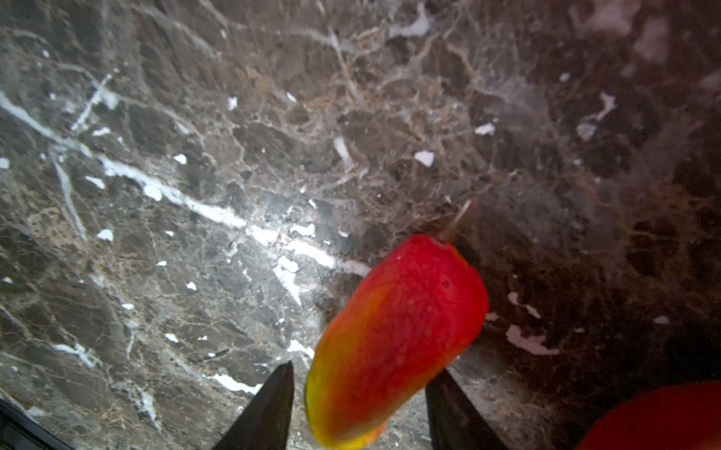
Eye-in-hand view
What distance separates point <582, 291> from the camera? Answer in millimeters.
Approximately 91 mm.
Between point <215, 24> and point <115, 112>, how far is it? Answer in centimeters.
roughly 5.4 cm
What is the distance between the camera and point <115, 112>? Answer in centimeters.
9.8 cm or so.
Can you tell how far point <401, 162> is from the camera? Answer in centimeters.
8.8 cm from the camera.
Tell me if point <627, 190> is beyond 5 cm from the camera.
Yes.
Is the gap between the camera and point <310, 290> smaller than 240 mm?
Yes.
